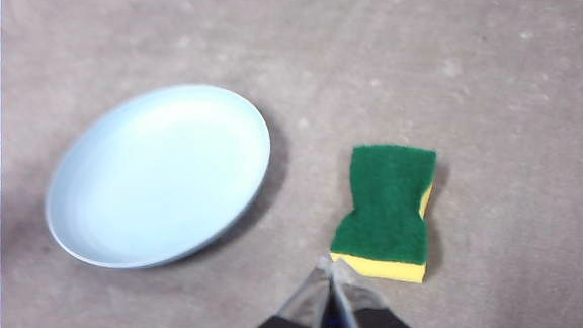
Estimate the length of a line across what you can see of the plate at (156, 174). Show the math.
Real size ≈ 19.6 cm
Edges: (62, 247), (255, 107)
Size in the image = √((255 − 62)² + (247 − 107)²) = 238 px
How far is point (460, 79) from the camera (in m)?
0.440
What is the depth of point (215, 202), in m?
0.389
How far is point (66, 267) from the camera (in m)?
0.381
